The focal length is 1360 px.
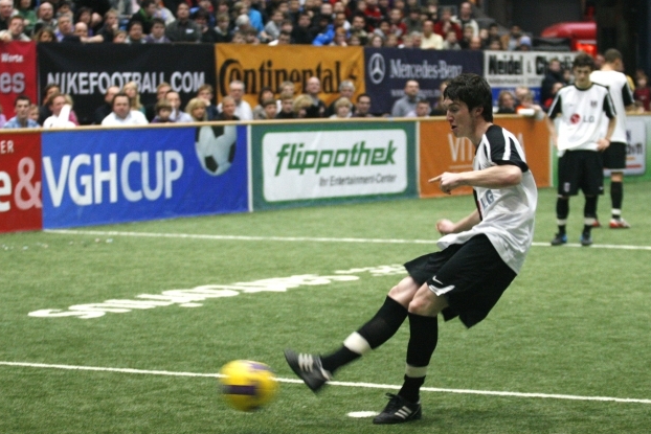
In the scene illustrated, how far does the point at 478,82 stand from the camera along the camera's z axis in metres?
6.51

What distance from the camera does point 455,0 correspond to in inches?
1407

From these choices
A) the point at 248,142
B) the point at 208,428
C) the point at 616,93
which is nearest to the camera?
the point at 208,428

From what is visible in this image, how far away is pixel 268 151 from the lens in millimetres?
18924

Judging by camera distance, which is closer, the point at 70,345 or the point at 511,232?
the point at 511,232

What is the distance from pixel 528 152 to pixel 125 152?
27.6ft

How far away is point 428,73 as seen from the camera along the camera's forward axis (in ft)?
84.7

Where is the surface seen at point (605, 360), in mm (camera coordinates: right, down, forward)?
(1656, 848, 8010)

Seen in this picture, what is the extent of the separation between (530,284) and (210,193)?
7.52m

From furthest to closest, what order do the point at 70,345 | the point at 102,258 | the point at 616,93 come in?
the point at 616,93 → the point at 102,258 → the point at 70,345

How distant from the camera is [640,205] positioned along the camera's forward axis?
20.0 meters

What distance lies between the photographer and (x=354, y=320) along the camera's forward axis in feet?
31.5

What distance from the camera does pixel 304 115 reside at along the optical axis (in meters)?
20.6

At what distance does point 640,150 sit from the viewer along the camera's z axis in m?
25.3

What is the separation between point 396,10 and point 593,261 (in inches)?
634

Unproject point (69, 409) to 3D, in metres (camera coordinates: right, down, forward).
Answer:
(-1.28, 0.96, 6.78)

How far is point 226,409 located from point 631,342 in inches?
122

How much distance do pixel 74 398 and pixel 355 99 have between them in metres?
17.4

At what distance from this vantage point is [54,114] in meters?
17.3

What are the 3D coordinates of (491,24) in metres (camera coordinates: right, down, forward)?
(3.91, -4.54, 32.02)

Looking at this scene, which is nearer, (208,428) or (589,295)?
(208,428)

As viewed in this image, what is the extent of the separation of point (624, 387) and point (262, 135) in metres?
12.1

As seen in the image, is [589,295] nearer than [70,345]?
No
